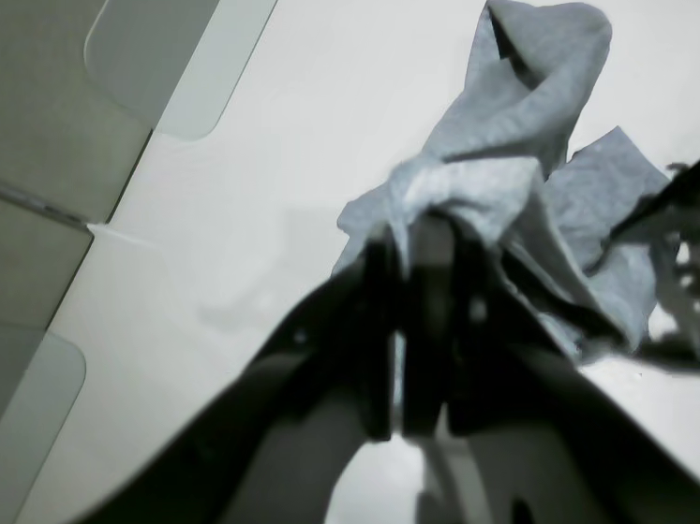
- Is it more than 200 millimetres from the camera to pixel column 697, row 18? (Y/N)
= Y
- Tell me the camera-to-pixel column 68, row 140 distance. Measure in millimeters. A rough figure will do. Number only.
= 473
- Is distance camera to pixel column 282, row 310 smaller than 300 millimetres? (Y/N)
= N
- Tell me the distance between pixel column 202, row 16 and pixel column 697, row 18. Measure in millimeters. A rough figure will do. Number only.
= 457
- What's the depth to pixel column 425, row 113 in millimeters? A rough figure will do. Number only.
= 459
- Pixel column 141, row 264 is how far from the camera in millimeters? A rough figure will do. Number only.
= 516
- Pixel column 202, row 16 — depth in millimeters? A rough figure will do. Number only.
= 543
